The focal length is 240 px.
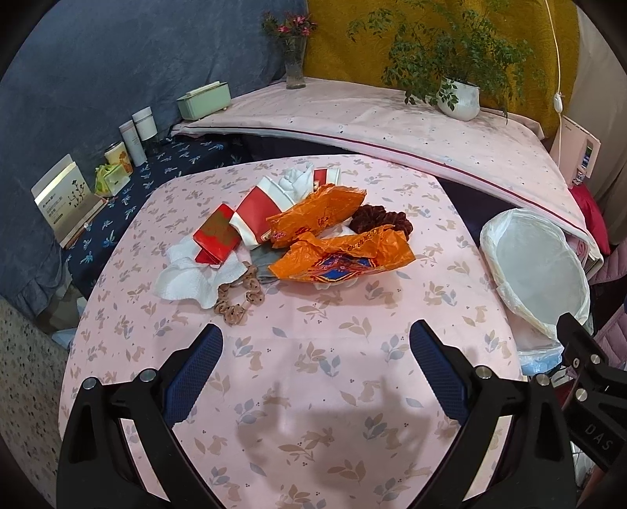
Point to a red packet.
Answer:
(218, 237)

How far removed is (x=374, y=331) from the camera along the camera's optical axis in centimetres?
24.4

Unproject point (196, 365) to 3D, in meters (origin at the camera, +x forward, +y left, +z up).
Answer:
(0.083, 0.048, -0.046)

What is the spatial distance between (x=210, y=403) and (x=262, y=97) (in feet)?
3.506

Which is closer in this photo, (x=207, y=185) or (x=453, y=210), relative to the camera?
(x=453, y=210)

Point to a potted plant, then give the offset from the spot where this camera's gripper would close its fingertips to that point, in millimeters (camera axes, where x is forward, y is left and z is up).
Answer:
(459, 98), offset (415, -462, 532)

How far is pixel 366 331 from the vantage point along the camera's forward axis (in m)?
0.246

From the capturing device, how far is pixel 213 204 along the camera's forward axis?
1.371 feet

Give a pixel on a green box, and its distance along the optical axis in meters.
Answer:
[204,100], 0.689 meters

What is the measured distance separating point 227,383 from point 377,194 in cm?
36.1

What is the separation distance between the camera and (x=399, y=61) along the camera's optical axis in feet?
1.803

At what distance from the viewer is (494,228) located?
303 mm

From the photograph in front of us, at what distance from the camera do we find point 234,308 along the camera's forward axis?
26.8cm

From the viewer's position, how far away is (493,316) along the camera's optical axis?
0.229 meters

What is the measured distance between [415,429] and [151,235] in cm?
51.5

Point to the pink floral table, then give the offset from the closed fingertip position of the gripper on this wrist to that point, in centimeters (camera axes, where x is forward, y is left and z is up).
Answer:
(314,372), offset (9.1, 0.0, -8.4)

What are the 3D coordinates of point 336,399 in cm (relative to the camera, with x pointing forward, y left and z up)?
(20.1, -2.1, -14.0)

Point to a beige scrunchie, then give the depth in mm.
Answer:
(239, 298), 287 mm

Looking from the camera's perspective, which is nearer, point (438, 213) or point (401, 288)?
point (401, 288)

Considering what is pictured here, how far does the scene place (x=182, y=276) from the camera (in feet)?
0.859

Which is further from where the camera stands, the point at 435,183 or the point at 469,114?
the point at 469,114

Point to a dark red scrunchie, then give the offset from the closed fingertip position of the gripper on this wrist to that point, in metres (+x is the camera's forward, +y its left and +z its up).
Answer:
(370,215), offset (0.204, -0.080, 0.090)

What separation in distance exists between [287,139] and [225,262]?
47.4cm
